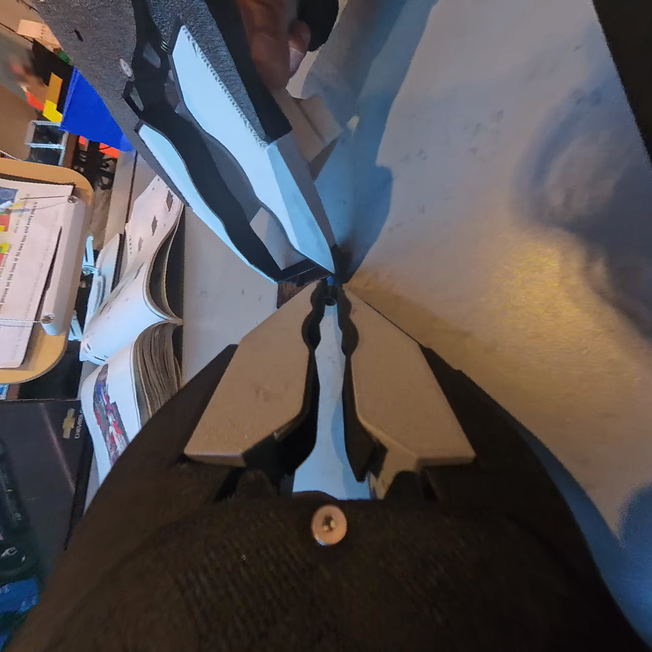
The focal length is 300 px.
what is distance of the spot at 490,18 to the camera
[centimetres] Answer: Around 12.0 centimetres.
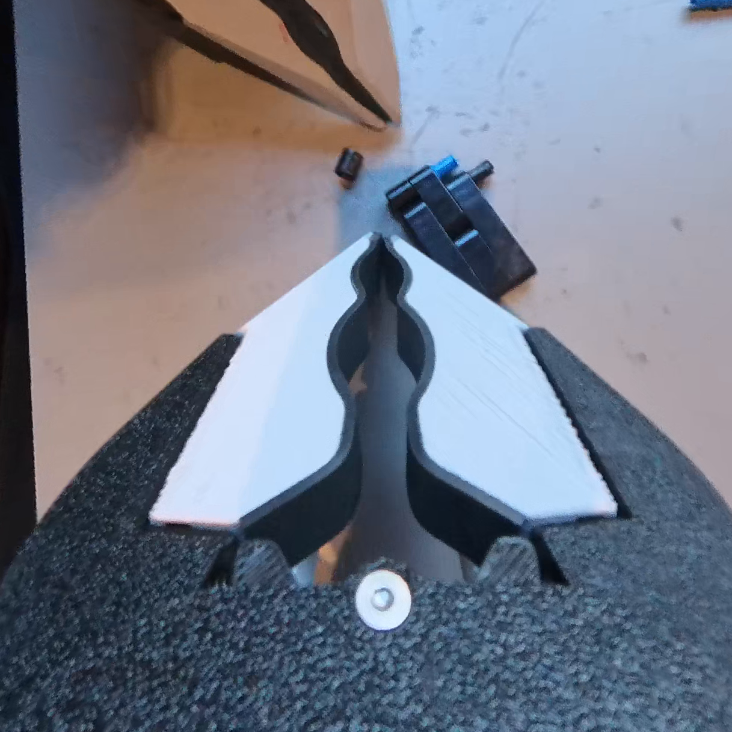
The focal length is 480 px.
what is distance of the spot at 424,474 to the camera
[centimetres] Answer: Around 7.5 centimetres.
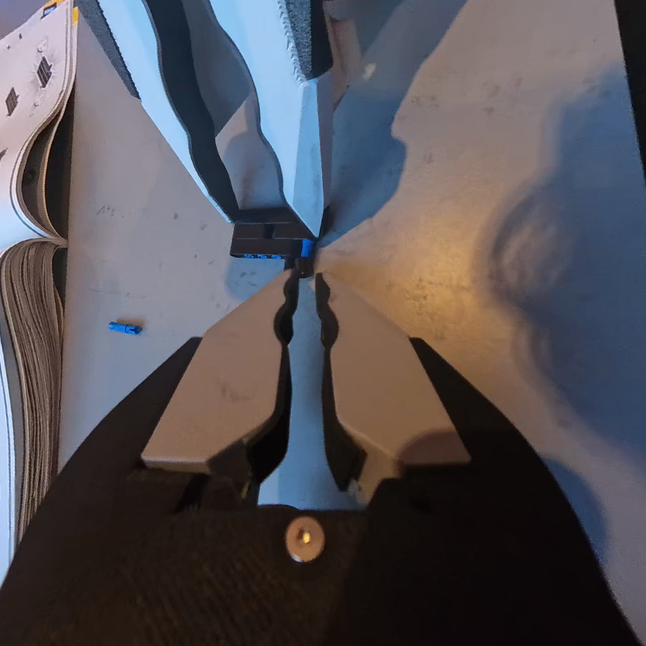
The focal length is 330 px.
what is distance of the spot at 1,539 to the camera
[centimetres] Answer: Around 19.1 centimetres.
